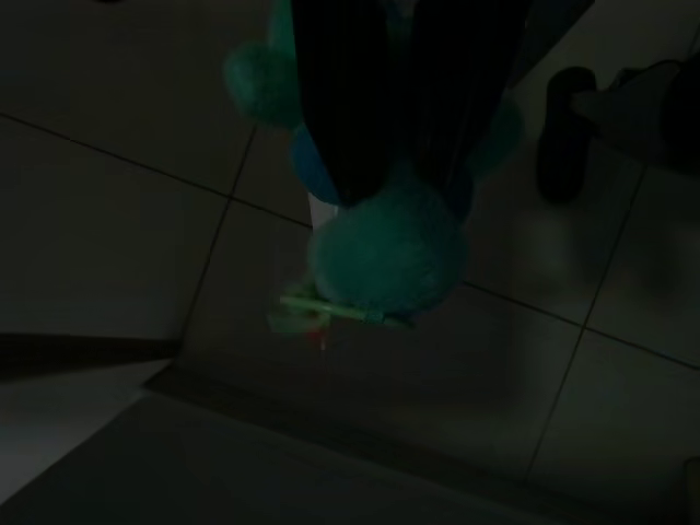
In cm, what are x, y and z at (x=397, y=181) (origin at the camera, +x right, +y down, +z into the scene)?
(0.9, -1.4, 8.1)

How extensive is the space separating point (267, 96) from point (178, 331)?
22.19 inches

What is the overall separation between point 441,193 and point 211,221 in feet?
1.888

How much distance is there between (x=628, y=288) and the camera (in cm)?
60.9

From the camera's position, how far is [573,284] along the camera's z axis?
0.610 metres

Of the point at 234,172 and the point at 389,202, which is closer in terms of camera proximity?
the point at 389,202

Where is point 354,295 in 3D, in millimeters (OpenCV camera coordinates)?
(1, 8, 92)

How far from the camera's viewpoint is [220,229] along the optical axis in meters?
0.619

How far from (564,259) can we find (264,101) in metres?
0.603

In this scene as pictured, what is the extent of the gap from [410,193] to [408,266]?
0.044 ft

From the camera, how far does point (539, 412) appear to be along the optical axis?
611 millimetres

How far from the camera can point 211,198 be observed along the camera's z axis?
0.617 m

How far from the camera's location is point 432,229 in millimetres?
80

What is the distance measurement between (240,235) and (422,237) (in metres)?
0.566

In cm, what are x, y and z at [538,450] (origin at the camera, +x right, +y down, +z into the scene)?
(26.0, 26.5, 60.8)

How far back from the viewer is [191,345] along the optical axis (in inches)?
24.02

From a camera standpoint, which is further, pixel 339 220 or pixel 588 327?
pixel 588 327

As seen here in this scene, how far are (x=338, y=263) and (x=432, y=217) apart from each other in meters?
0.022

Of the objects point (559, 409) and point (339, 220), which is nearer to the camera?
point (339, 220)

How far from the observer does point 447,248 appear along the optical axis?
86mm

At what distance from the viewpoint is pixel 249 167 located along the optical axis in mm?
616
